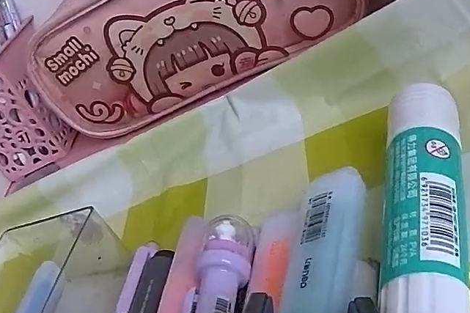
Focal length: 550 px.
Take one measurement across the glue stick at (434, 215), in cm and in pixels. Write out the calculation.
Actual span ≈ 2.6 cm
Edges: (384, 218), (464, 214)
Span in the image = √((464 - 384)² + (218 - 214)²) = 80 px
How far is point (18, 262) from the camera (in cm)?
32.1
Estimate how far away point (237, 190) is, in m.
0.274
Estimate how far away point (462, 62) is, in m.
0.253
